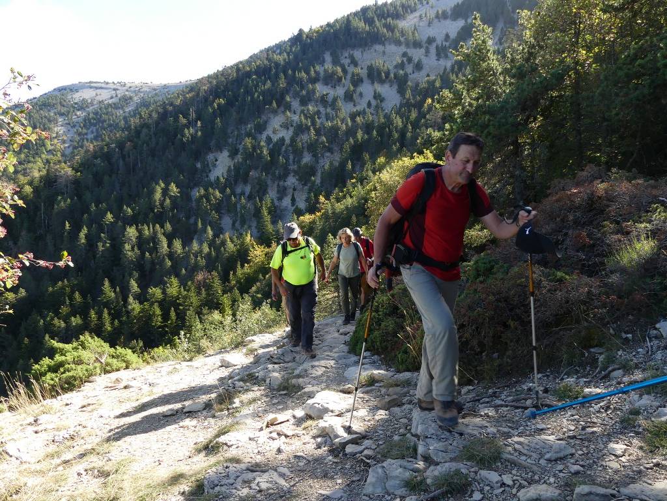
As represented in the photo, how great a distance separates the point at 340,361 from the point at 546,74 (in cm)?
1082

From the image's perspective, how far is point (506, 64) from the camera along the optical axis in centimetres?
1585

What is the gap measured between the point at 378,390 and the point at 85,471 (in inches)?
121

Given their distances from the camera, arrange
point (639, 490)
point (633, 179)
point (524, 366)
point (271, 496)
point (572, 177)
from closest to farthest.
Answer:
point (639, 490) < point (271, 496) < point (524, 366) < point (633, 179) < point (572, 177)

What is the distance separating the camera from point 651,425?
2.67 meters

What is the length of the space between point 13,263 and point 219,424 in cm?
281

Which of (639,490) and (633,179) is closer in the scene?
(639,490)

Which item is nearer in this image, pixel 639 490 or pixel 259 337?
pixel 639 490

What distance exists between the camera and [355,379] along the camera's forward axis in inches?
210

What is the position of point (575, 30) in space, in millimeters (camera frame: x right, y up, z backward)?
(7858, 7139, -13922)

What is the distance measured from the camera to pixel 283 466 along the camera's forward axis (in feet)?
11.3

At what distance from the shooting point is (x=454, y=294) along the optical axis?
3.36 meters

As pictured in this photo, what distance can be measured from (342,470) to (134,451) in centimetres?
277

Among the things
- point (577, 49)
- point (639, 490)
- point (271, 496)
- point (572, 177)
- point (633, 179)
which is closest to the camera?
point (639, 490)

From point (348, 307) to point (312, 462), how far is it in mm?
5646

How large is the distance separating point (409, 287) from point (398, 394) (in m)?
1.65

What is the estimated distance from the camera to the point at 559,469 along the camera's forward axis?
249cm

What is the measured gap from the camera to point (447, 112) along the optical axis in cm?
1756

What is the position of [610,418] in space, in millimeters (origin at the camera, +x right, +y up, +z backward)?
(1903, -1152, -2943)

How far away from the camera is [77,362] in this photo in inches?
418

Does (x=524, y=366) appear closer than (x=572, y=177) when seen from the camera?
Yes

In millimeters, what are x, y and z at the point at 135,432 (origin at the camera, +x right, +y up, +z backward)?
(-2499, -2294, -5402)

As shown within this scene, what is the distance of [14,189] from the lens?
433cm
